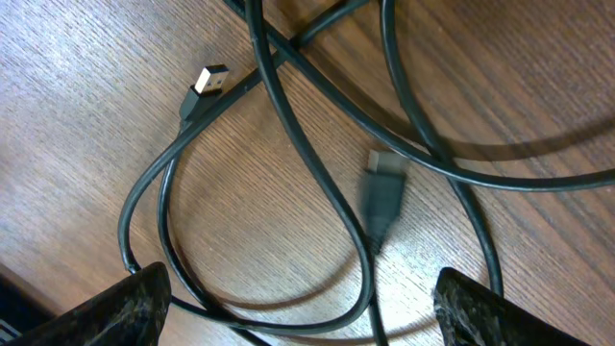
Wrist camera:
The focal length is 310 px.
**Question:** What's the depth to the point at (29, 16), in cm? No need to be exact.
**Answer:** Around 16 cm

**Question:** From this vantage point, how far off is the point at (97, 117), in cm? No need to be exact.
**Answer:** Around 18 cm

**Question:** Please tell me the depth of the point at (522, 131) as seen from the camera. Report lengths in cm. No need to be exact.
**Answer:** Around 13 cm

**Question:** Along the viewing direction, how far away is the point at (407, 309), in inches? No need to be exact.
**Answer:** Around 7 in

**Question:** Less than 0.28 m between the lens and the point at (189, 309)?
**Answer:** Yep

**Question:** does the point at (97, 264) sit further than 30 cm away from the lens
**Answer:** Nope

